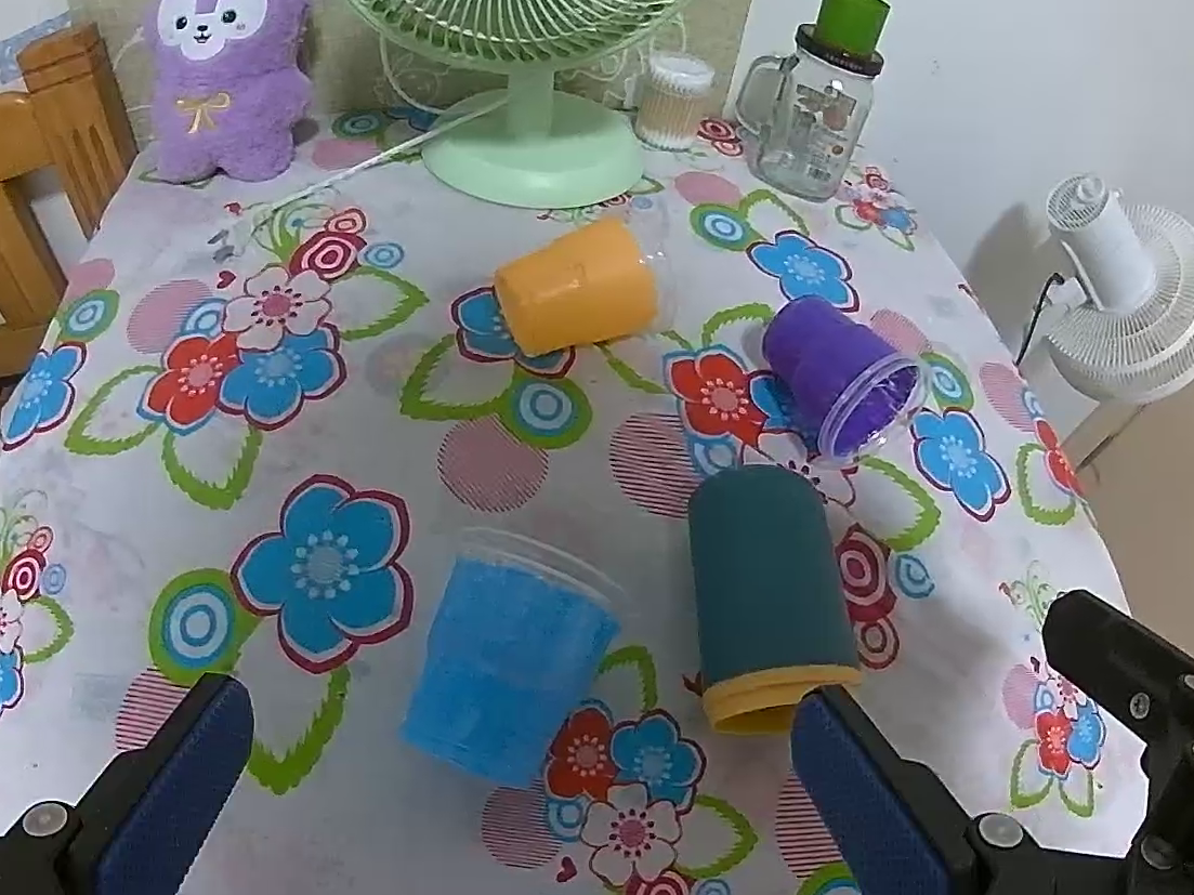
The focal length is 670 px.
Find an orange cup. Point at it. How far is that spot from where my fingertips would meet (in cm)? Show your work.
Where the fingertips would meet: at (515, 662), depth ≈ 13.1 cm
Orange cup: at (582, 289), depth ≈ 33.0 cm
Forward = object depth - fingertip depth = 33.0 - 13.1 = 19.9 cm
Right of the fingertips ≈ 3.4 cm
Down from the fingertips ≈ -13.8 cm
Total distance = √(forward² + right² + down²) = √(19.9² + 3.4² + (-13.8)²) = 24.5 cm
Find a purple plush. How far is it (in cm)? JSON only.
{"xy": [231, 51], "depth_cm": 37.2}
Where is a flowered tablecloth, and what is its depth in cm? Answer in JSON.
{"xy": [317, 873], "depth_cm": 22.7}
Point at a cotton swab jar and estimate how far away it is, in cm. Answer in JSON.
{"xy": [674, 100], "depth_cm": 46.9}
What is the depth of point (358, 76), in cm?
49.6
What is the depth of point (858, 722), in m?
0.093
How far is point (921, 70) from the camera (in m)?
0.499
